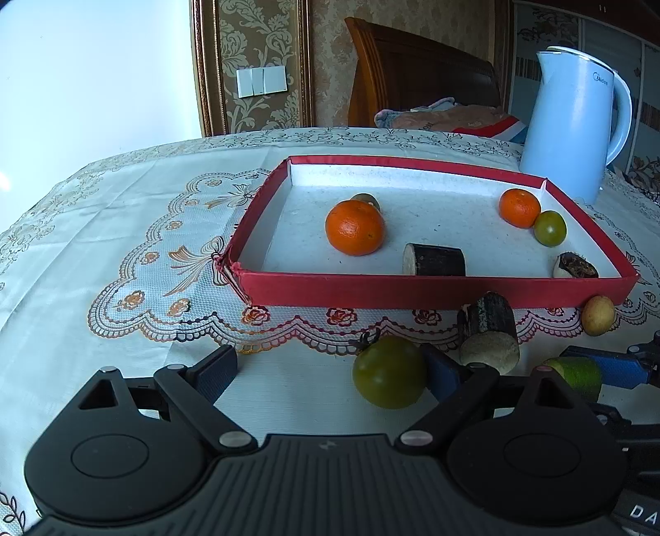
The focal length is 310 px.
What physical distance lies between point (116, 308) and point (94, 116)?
75.3 centimetres

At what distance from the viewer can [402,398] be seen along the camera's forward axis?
11.9 cm

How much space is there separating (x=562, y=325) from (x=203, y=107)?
0.898m

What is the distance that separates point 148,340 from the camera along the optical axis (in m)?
0.168

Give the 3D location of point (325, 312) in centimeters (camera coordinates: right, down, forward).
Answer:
(-0.1, 2.3, 18.8)

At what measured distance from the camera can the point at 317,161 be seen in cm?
31.4

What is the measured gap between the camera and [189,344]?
167 millimetres

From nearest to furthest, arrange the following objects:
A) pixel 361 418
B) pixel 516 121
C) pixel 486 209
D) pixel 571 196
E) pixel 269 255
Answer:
pixel 361 418, pixel 269 255, pixel 486 209, pixel 571 196, pixel 516 121

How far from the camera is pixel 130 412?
6.1 centimetres

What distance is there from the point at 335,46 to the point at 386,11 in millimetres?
412

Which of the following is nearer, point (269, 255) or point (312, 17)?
point (269, 255)

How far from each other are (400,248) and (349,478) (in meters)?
0.206

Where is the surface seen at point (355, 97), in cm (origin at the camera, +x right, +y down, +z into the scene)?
(11.6, -71.3, 109.5)

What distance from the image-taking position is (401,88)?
113.8cm

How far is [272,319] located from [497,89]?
286.5 centimetres

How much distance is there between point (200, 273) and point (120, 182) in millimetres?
339

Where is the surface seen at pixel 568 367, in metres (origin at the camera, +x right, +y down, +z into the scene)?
(0.119, 0.046, 0.112)

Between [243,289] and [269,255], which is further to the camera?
[269,255]

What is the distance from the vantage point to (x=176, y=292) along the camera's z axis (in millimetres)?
203

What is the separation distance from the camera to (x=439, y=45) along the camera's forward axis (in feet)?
4.298

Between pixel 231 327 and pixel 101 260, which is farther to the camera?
pixel 101 260

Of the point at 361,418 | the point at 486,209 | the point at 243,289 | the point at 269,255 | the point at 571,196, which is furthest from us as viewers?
the point at 571,196

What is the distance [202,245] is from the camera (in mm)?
248
